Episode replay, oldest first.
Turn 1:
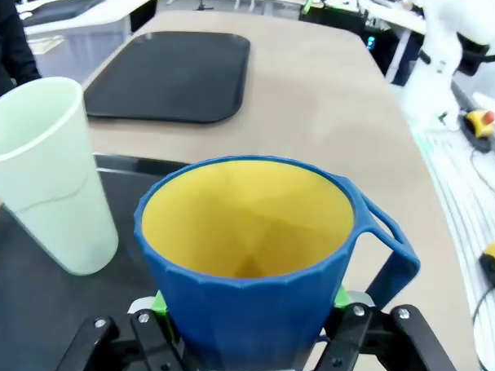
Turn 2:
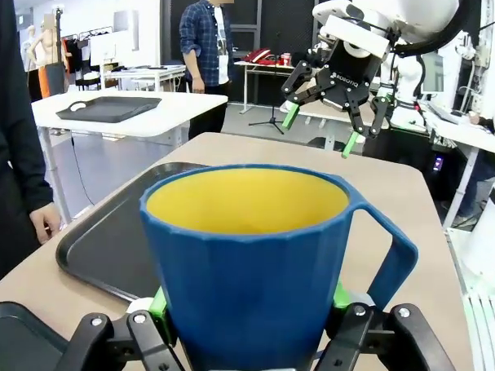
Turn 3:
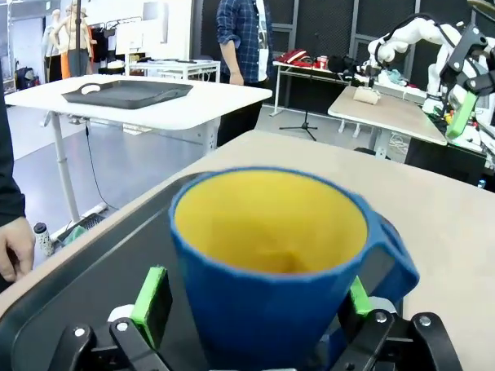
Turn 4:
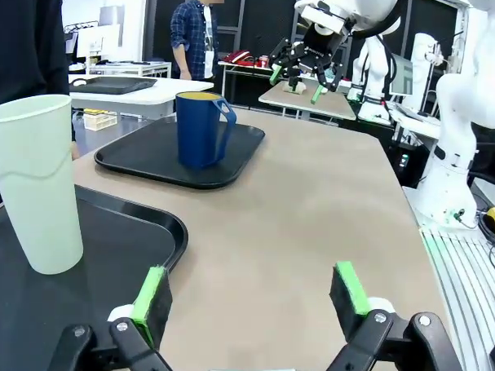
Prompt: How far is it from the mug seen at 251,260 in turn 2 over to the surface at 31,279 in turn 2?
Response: Roughly 389 millimeters.

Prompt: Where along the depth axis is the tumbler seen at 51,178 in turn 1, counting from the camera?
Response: 150 millimeters, roughly.

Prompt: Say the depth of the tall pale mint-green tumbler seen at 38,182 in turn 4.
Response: The depth is 197 millimeters.

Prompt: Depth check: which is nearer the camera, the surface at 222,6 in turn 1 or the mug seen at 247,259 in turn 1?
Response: That's the mug seen at 247,259 in turn 1.

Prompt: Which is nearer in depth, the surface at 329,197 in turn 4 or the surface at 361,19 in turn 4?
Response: I'd say the surface at 329,197 in turn 4.

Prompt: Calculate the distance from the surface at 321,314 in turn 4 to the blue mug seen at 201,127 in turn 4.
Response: Looks like 330 millimeters.

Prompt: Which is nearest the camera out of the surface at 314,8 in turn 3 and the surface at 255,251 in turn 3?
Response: The surface at 255,251 in turn 3, by the look of it.

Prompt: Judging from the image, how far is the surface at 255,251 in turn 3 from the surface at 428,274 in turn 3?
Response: approx 210 millimeters

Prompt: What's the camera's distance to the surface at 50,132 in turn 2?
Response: Somewhere near 3520 millimeters.

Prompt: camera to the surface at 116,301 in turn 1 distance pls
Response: It's roughly 225 millimeters from the lens.

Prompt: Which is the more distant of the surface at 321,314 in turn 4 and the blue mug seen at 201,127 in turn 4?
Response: The more distant is the blue mug seen at 201,127 in turn 4.

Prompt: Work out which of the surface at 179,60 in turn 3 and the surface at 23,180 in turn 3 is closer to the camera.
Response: I'd say the surface at 23,180 in turn 3.

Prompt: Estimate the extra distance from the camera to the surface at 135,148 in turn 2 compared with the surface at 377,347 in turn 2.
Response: The surface at 135,148 in turn 2 sits 2929 millimeters further back.

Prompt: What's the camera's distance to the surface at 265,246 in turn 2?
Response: Somewhere near 71 millimeters.

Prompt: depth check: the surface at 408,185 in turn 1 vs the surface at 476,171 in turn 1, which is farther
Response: The surface at 476,171 in turn 1, it's more distant.

